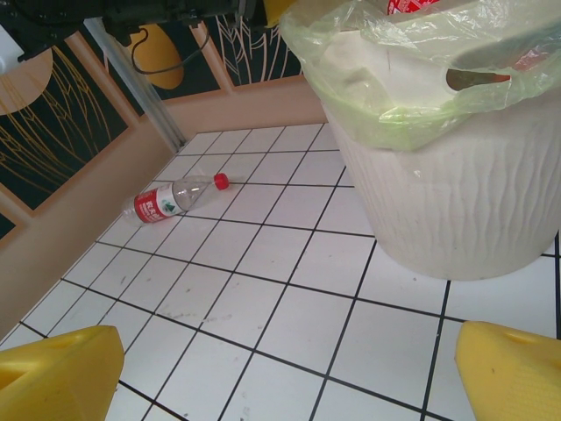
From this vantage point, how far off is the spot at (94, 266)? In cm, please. About 69 centimeters.
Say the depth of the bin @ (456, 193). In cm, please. About 30 centimeters.
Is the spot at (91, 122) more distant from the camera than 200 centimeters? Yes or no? No.
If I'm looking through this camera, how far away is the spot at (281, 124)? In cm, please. About 82 centimeters.
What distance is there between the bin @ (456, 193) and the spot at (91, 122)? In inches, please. About 32 inches.
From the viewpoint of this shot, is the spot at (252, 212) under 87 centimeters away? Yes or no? Yes.
